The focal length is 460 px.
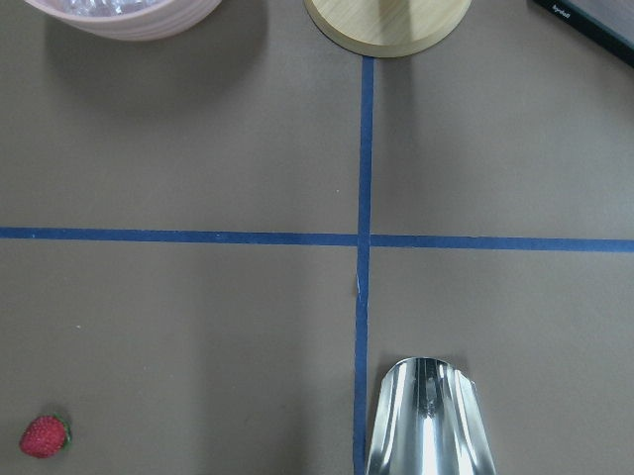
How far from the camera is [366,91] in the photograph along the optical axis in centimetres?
38.7

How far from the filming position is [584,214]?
36.8 centimetres

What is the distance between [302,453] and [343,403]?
0.052m

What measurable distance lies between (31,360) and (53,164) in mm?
170

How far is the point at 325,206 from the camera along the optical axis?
0.383m

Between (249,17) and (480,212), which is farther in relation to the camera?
(249,17)

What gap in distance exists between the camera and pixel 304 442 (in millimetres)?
370

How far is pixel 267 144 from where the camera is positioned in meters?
0.390

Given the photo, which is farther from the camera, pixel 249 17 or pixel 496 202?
pixel 249 17

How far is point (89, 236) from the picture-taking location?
1.293ft

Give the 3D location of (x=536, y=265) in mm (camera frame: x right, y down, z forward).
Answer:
(175, 24, 368)

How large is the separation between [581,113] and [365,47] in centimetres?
18.5

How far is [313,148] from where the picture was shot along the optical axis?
0.387 metres

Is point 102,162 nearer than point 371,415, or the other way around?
point 371,415

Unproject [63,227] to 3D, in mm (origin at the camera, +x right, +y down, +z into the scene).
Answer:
(-220, -8, 397)

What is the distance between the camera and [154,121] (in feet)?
1.305

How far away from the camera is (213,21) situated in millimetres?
401

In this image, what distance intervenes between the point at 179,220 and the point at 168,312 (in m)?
0.078

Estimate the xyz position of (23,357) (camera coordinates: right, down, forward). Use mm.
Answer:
(-252, 104, 391)

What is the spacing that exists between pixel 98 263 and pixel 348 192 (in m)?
0.222

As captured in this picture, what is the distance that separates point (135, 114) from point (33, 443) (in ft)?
0.916
